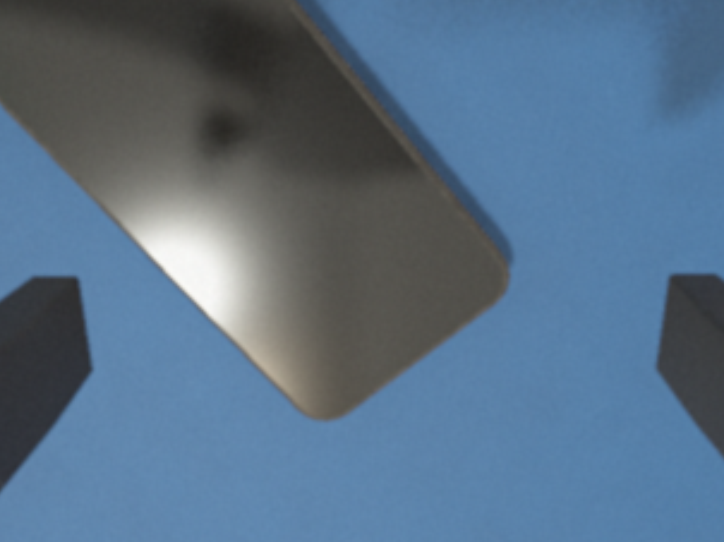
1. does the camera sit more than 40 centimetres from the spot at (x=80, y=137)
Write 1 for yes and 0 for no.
0
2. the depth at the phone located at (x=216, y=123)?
17.1 centimetres
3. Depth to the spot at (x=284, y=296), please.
18.7 centimetres
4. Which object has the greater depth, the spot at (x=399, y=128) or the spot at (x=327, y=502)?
the spot at (x=327, y=502)
